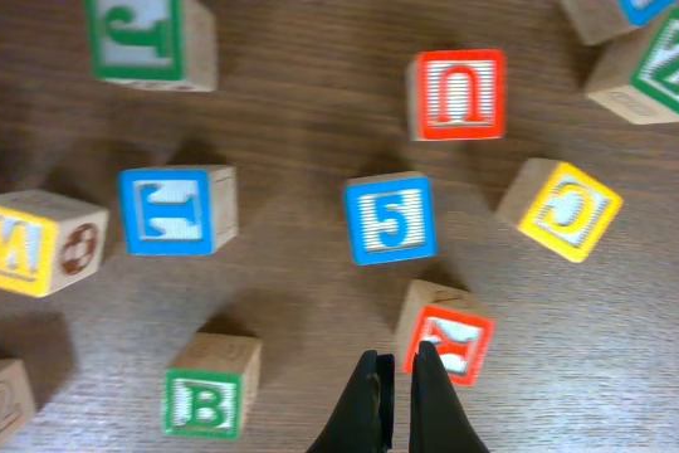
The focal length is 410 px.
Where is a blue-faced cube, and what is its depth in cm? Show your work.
Pixel: (389, 199)
Endpoints: (385, 176), (396, 261)
Span in pixels = sqrt((396 - 385)^2 + (261 - 176)^2) = 86 px
Real span: about 3.2 cm
Distance = focal length * real span / span in pixels = 410 * 3.2 / 86 = 15.3 cm
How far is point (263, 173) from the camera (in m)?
0.174
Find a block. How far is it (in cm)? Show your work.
Pixel: (179, 199)
Endpoints: (177, 166), (180, 254)
Span in pixels = sqrt((180 - 177)^2 + (254 - 166)^2) = 88 px
Real span: about 3.2 cm
Distance = focal length * real span / span in pixels = 410 * 3.2 / 88 = 14.9 cm
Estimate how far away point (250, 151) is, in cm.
17.2
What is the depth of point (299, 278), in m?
0.185
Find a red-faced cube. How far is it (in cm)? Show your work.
Pixel: (455, 77)
Endpoints: (456, 50), (458, 138)
Span in pixels = sqrt((458 - 456)^2 + (138 - 50)^2) = 88 px
Real span: about 3.0 cm
Distance = focal length * real span / span in pixels = 410 * 3.0 / 88 = 14.0 cm
